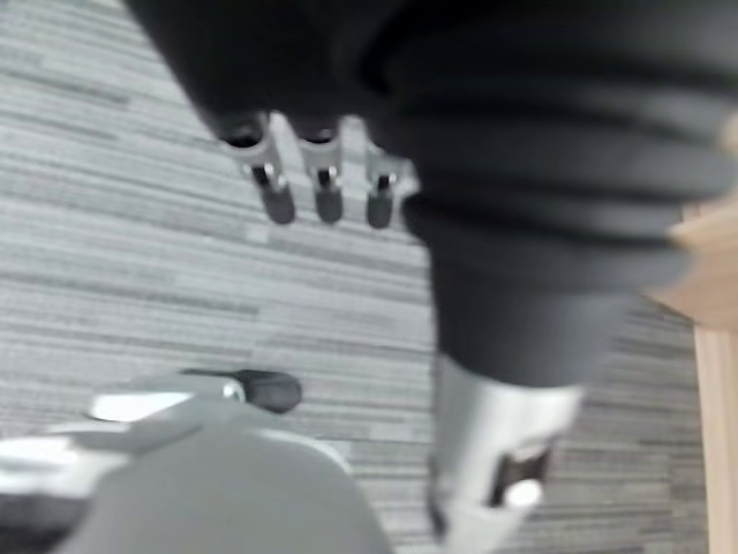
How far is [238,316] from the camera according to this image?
573mm

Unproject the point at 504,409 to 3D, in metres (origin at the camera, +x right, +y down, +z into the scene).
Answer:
(0.026, 0.025, 0.071)

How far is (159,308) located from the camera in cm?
53.9

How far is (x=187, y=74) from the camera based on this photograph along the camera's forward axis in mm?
65

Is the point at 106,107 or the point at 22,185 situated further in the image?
the point at 106,107

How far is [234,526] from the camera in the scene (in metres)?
0.117

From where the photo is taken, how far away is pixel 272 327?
0.588 metres

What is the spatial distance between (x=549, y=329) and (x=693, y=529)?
3.941 ft

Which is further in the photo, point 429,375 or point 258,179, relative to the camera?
point 429,375

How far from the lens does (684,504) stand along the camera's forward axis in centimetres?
82.0

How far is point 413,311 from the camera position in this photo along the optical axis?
26.70 inches

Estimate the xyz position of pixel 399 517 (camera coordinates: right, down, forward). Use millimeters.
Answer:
(38, 409, 611)

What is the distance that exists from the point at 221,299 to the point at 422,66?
58.1 cm

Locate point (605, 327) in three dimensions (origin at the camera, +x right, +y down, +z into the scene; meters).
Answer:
(0.039, 0.007, 0.059)

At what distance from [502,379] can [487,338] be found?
0.40 inches

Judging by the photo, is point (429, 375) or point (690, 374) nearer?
point (429, 375)

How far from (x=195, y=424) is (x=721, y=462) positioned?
46.33 inches

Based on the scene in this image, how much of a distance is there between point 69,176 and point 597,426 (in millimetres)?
1100

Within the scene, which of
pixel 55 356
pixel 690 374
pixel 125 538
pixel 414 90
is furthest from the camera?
pixel 690 374

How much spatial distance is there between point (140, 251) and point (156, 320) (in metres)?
0.111

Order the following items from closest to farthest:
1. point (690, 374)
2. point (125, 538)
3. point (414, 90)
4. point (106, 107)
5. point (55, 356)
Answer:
1. point (414, 90)
2. point (125, 538)
3. point (55, 356)
4. point (106, 107)
5. point (690, 374)

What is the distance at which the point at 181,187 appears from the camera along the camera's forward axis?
579 millimetres

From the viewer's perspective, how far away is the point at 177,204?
1.878 ft
